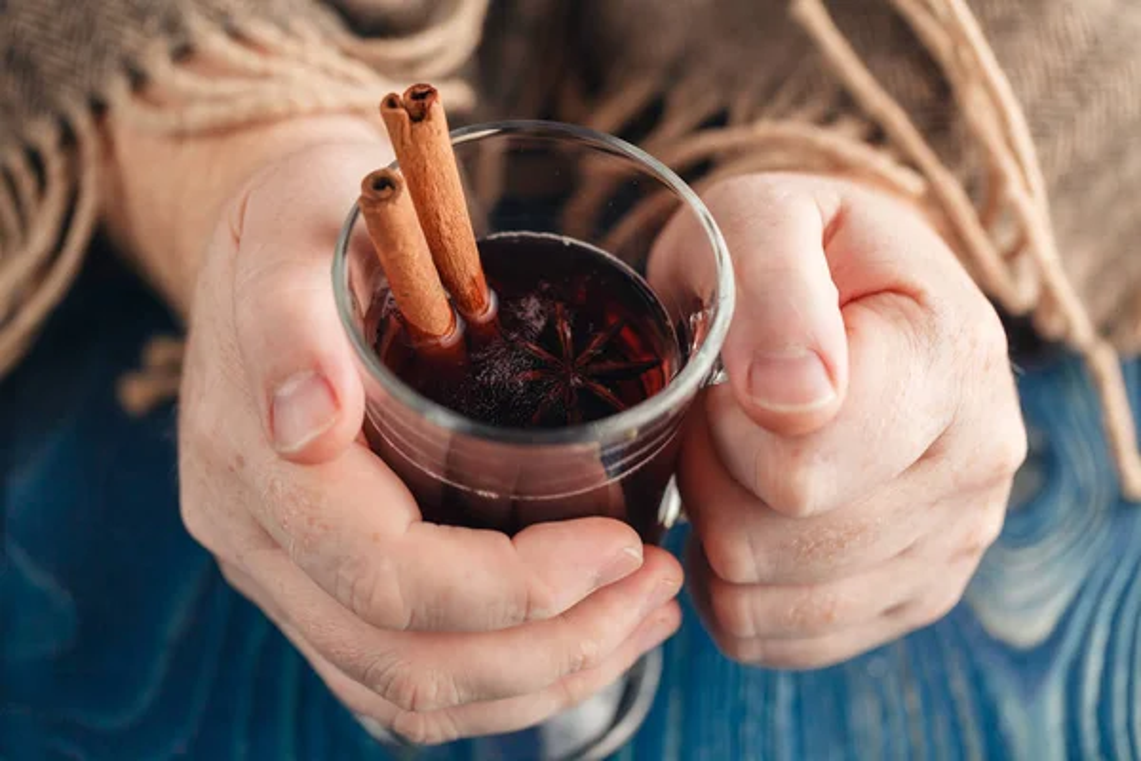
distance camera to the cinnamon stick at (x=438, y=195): 29.8cm
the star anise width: 2.9cm
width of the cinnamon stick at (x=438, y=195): 1.0cm
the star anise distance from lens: 32.6cm
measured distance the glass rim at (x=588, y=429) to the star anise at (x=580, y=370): 4.6cm
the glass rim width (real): 7.1cm
